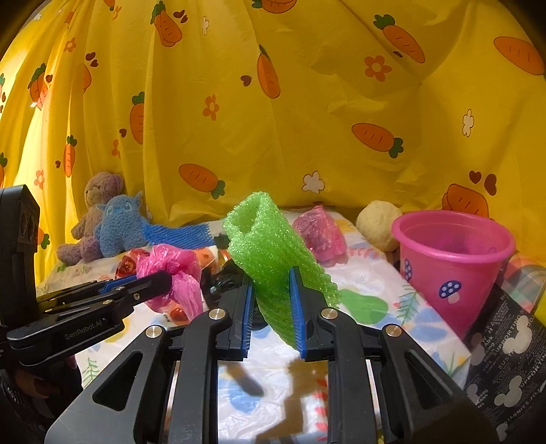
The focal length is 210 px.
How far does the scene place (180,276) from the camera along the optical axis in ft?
0.523

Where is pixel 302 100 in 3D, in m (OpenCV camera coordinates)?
(0.088, -0.343, 0.514)

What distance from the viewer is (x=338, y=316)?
0.072 metres

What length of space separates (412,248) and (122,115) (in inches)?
32.40

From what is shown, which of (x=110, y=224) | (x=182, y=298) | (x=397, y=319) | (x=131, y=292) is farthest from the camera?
(x=110, y=224)

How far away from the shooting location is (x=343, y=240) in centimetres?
36.6

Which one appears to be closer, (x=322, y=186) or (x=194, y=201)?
(x=322, y=186)

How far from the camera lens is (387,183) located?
0.592 meters

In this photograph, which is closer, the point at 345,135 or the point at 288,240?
the point at 288,240

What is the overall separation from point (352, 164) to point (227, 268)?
1.590ft

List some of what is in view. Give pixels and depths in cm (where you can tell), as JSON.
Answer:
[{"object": "green foam net sleeve", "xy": [270, 246]}, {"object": "black printed bag", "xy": [511, 341]}, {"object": "beige ball", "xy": [378, 222], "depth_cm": 48.1}, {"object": "blue plush toy", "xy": [120, 225], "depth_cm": 52.4}, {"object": "brown teddy", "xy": [99, 191], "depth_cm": 59.0}, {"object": "yellow carrot-print curtain", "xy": [273, 119], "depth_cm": 46.9}]

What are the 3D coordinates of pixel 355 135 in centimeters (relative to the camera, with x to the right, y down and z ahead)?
(25.1, -26.5, 56.0)

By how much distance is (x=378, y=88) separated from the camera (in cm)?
46.3

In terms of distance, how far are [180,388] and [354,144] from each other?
66.1cm

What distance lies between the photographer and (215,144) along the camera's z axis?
58.8 cm

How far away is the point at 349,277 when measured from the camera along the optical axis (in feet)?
1.057

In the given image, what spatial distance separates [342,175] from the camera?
22.36 inches

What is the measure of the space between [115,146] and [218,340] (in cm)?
89.1
